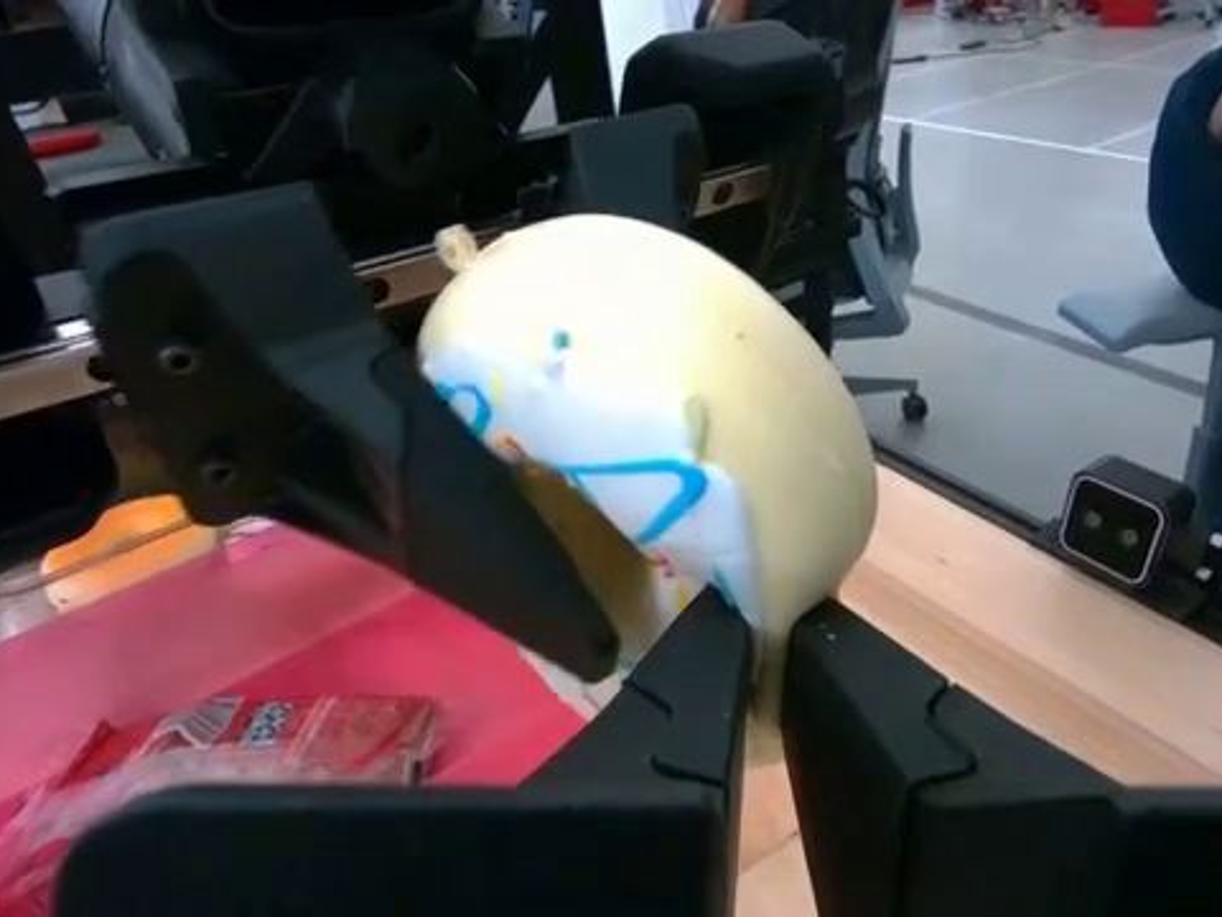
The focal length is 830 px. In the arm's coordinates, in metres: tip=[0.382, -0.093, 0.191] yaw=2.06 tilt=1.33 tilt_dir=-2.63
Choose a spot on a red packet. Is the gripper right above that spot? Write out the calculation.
Red packet: at (283, 739)
Where the gripper would land: (763, 610)
Error right in the image ~ -0.194 m
Error up in the image ~ 0.133 m (measured parallel to the ground, though from here the point appears below the landing spot)
Image right, in the arm's axes = (cos(yaw), sin(yaw)) = (cos(2.06), sin(2.06)) = (-0.470, 0.883)
Image up, in the arm's axes = (-sin(yaw), cos(yaw)) = (-0.883, -0.470)
Move = error right * image right + error up * image up = -0.194 * (-0.470, 0.883) + 0.133 * (-0.883, -0.470) = (-0.026, -0.234) m
Goal = tip + move = (0.382, -0.093) + (-0.026, -0.234) = (0.356, -0.327) m
Length of the move = sqrt((-0.026)**2 + (-0.234)**2) = 0.235 m
Lined up (within 0.02 m)? 0.235 >= 0.02, so no
